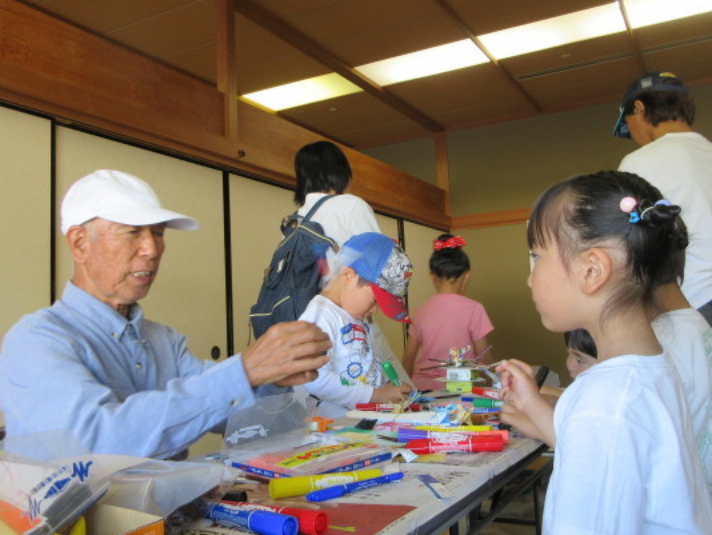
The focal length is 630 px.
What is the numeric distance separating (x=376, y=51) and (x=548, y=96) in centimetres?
185

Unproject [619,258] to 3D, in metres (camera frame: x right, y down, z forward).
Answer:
(0.41, -0.01, 0.98)

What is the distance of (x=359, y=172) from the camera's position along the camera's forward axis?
14.6 feet

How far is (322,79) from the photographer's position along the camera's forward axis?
4744 millimetres

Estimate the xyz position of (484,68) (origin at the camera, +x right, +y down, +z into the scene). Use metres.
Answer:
(0.97, -1.49, 4.71)

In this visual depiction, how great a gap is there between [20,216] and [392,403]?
1.55 meters

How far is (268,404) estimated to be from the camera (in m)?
1.30

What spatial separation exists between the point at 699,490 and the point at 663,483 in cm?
10

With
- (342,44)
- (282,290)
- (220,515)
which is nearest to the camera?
(220,515)

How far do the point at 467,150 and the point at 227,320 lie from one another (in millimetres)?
3634

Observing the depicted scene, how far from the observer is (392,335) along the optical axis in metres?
4.86

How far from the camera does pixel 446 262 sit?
3469 millimetres

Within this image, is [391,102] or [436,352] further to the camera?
[391,102]

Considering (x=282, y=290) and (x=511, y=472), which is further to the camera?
(x=282, y=290)

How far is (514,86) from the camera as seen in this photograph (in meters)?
5.12

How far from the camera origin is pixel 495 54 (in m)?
4.48

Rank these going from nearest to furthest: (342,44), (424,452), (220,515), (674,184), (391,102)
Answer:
(220,515) < (424,452) < (674,184) < (342,44) < (391,102)

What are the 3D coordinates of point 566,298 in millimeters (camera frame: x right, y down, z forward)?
(341, 50, 1018)

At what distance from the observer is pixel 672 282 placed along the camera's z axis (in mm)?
1212

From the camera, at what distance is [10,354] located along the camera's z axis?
1.15 meters

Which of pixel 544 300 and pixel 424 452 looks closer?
pixel 544 300

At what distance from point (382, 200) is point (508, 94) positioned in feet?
5.24

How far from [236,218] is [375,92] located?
6.97 ft
